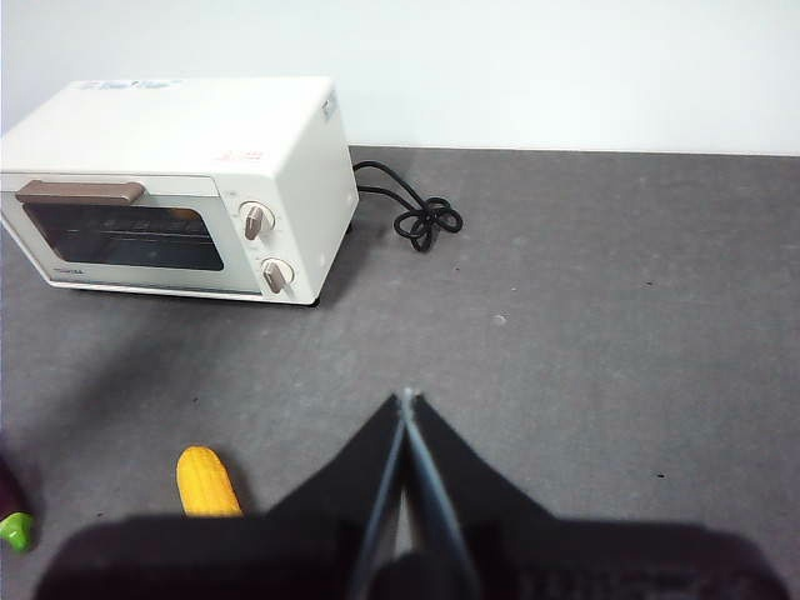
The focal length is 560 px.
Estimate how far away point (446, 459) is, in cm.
9.6
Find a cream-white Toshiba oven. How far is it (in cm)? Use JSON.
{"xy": [209, 188], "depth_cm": 56.1}
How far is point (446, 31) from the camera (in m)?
0.804
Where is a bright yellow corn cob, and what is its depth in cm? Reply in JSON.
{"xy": [204, 484], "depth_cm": 49.9}
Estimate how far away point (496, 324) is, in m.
0.647
